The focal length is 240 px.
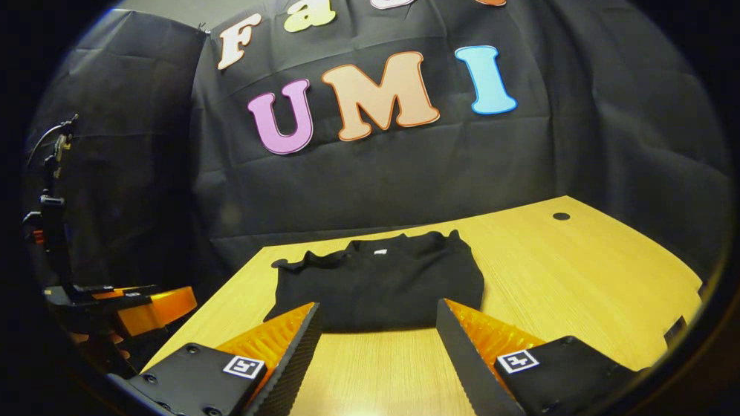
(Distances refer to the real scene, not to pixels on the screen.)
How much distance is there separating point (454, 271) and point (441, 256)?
6.7cm

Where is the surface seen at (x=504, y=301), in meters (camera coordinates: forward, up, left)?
(0.336, -0.173, -0.225)

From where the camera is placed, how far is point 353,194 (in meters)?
0.87

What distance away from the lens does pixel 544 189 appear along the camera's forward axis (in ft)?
2.32

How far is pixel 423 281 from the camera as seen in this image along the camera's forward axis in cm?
41.1

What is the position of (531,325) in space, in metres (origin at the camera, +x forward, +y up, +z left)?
(0.261, -0.193, -0.240)

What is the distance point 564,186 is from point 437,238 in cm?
60.5

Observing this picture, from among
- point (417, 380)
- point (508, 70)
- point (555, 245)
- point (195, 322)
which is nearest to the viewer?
point (417, 380)

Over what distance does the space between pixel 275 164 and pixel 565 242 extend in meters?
0.98

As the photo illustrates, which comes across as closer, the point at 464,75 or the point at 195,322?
the point at 195,322

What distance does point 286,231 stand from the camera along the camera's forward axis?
3.185 feet

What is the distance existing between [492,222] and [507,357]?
64.6 centimetres

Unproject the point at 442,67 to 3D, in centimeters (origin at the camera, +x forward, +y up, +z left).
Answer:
(67.1, 53.6, -24.1)

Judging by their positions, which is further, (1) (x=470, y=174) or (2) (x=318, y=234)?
(2) (x=318, y=234)

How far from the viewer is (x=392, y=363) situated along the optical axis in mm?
257

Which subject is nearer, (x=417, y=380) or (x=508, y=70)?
(x=417, y=380)

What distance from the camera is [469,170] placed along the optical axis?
30.02 inches

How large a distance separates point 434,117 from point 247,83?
757mm

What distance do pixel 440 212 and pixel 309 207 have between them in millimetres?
484

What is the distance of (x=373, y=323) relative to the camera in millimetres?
341

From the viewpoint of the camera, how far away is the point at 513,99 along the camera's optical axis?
2.124ft

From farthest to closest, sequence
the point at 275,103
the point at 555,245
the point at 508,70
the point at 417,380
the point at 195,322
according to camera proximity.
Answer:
the point at 275,103 > the point at 508,70 > the point at 555,245 > the point at 195,322 > the point at 417,380

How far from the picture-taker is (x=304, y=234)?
958 millimetres
